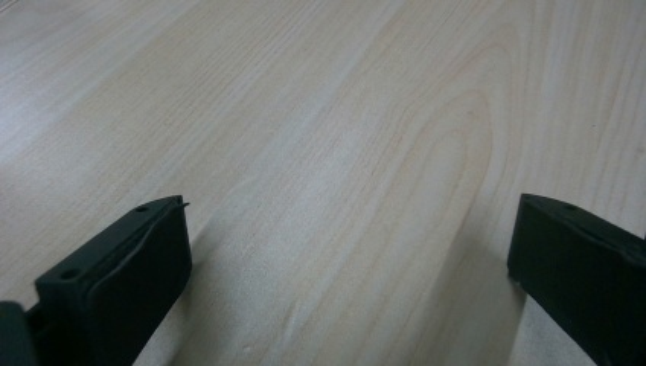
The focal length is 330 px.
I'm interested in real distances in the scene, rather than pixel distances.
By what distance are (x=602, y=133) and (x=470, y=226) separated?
0.074 meters

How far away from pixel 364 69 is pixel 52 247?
0.134m

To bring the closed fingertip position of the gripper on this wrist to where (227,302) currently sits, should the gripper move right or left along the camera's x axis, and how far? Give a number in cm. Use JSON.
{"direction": "left", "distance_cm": 3.9}

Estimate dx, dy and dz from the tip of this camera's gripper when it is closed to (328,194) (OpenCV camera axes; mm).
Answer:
(-8, -2, 4)

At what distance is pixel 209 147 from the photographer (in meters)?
0.125

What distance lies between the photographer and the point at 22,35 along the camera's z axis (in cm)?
15.4

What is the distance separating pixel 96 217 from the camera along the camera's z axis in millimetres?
111

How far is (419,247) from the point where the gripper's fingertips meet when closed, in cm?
2.6

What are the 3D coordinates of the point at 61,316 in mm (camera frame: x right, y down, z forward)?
(-39, 20, 49)

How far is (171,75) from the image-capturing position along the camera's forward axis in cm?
14.3

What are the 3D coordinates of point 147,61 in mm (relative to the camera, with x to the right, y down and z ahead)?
(-78, -54, 147)

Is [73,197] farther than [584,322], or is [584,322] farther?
[73,197]

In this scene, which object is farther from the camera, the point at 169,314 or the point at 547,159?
the point at 547,159

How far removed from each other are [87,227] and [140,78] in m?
0.068

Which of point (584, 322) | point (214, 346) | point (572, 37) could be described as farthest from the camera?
point (572, 37)

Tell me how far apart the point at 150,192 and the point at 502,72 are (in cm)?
15.4

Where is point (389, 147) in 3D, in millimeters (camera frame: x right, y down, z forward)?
(26, -13, 126)

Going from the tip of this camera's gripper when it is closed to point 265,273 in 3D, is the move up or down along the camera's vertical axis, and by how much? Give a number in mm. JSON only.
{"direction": "down", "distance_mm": 22}

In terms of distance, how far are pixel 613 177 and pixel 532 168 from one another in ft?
0.097

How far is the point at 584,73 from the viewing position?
0.479 ft

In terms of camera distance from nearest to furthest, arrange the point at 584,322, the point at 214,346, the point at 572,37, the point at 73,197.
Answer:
the point at 584,322 < the point at 214,346 < the point at 73,197 < the point at 572,37

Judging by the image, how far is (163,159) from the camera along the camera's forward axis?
12.2 cm

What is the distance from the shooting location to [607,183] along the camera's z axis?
0.393ft

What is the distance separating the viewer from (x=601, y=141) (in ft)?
0.422

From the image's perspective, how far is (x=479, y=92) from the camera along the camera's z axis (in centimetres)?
14.0

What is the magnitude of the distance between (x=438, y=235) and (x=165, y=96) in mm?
120
